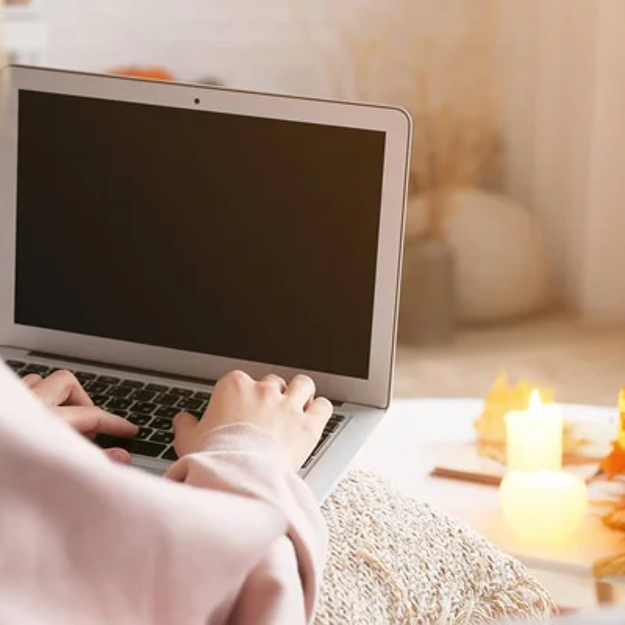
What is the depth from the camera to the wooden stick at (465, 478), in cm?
136.6
